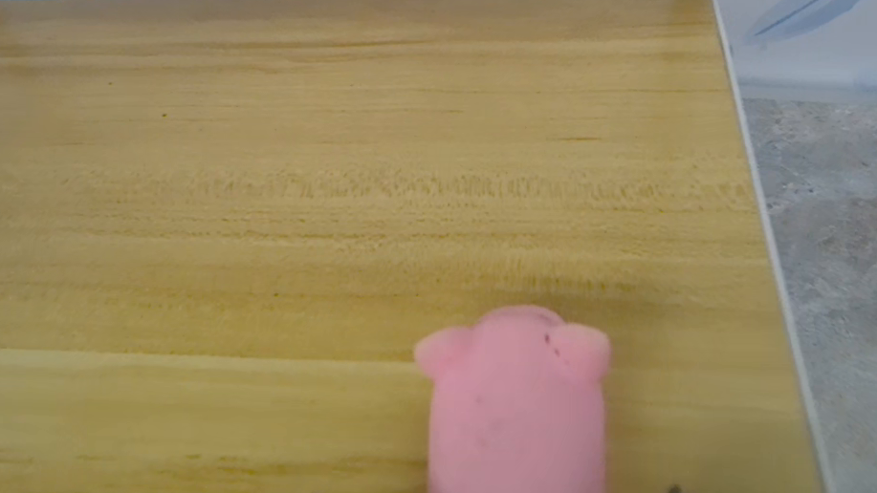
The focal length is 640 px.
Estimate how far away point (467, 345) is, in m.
0.111
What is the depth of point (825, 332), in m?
0.309
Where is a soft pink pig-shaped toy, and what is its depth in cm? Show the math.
Location: (517, 368)
Endpoints: (429, 468), (605, 451)
Apparent size = sqrt((605 - 429)^2 + (468 - 451)^2) = 177 px
True size: about 2.8 cm
Depth = focal length * true size / apparent size = 640 * 2.8 / 177 = 10.1 cm
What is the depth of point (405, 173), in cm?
17.5
